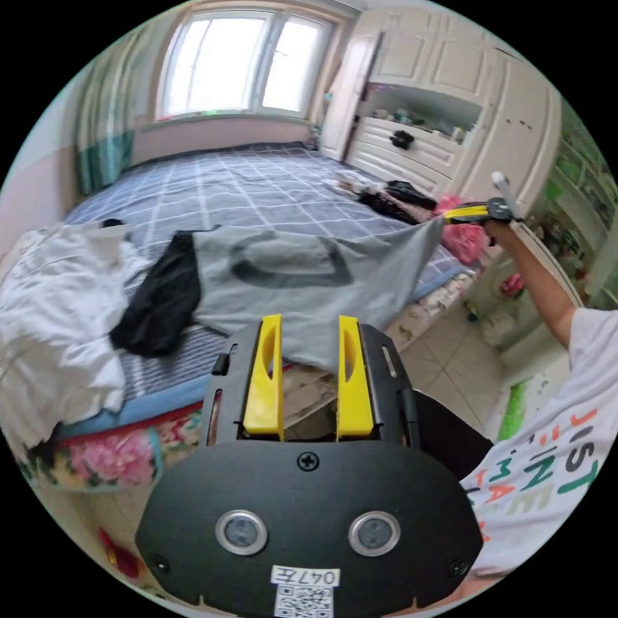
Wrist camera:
The spot at (435,277) has a depth from the camera of 707 mm.
The spot at (192,273) has a depth from the camera of 415 mm.
The spot at (423,295) has a depth from the camera of 600 mm.
The spot at (457,342) has a depth from the camera of 1352 mm.
